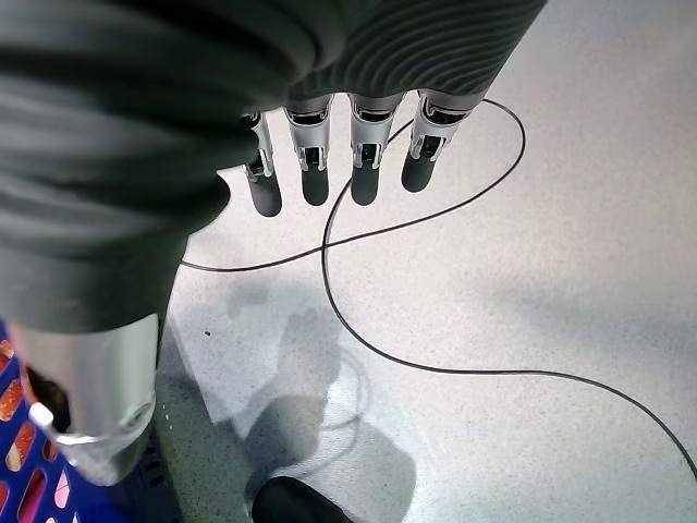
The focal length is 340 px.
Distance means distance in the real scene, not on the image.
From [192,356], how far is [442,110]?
17.52 inches

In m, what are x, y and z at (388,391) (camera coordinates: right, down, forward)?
(0.077, 0.155, 0.459)

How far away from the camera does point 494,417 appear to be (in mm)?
452

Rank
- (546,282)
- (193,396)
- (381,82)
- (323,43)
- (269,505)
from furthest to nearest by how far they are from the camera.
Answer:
1. (546,282)
2. (193,396)
3. (269,505)
4. (381,82)
5. (323,43)

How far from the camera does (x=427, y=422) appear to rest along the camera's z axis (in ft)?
1.47

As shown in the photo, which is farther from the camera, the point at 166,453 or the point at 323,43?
the point at 166,453

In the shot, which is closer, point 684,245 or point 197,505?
point 197,505

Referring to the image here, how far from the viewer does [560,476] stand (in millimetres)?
427

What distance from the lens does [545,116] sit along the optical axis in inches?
27.11

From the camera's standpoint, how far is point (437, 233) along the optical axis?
563 mm

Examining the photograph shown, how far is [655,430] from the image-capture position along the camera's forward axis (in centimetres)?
45.2

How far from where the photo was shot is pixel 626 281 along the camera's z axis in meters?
0.54

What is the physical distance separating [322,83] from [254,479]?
45.0 centimetres

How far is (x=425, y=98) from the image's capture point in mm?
114

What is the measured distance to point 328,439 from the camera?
0.43m

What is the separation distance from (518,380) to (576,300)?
165mm

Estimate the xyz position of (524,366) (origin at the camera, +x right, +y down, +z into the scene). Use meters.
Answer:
(0.271, 0.126, 0.479)

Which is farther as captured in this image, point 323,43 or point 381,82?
point 381,82

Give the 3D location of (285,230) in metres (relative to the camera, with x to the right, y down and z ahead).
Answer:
(-0.072, -0.075, 0.551)

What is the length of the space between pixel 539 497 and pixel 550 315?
243mm

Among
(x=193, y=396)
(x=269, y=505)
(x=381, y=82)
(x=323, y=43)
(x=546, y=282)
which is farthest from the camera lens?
(x=546, y=282)

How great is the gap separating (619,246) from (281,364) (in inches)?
22.78

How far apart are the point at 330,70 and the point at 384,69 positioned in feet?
0.04
